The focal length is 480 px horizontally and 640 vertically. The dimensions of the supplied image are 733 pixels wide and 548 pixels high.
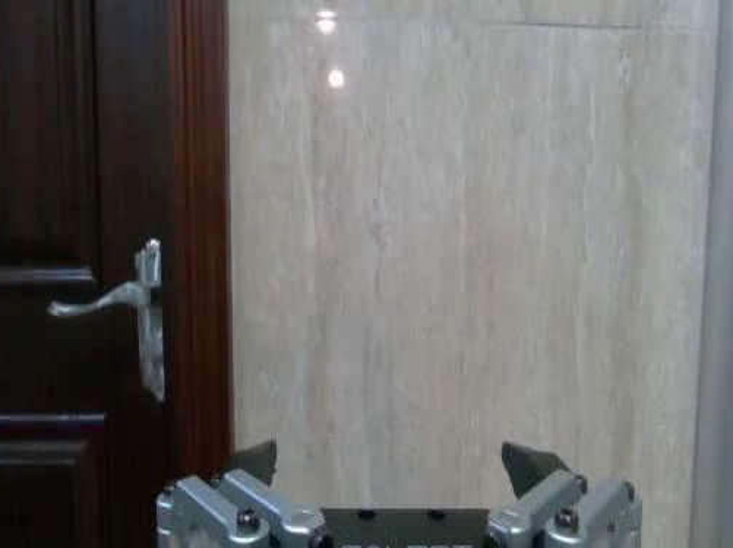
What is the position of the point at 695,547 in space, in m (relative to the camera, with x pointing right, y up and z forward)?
(0.353, -0.220, 0.498)

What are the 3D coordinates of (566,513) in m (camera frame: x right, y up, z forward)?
(0.058, -0.052, 0.136)

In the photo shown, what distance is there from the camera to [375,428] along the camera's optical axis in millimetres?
495

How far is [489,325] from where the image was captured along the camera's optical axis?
0.494m

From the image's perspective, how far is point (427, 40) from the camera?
48.3 centimetres

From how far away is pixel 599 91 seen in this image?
48.9 cm

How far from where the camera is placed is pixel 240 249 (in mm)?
485

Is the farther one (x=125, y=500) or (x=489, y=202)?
(x=125, y=500)

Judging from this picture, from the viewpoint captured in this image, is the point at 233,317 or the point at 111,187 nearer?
the point at 233,317

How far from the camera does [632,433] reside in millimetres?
503

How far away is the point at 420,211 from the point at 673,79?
0.913 ft

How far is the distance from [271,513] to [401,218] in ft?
1.219

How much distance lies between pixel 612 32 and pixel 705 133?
0.126 meters

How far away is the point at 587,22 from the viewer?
1.597 ft

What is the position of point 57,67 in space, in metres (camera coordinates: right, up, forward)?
(-0.364, 0.182, 0.567)

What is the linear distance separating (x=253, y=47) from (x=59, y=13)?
0.271 m

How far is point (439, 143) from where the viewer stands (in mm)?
486

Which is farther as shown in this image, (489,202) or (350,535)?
(489,202)

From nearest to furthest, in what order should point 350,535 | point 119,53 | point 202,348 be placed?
point 350,535, point 202,348, point 119,53

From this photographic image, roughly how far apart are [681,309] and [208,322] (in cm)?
48.9

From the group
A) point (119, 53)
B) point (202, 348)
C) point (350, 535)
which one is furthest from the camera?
point (119, 53)

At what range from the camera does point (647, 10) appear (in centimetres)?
48.8

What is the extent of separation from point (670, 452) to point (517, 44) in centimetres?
36.4
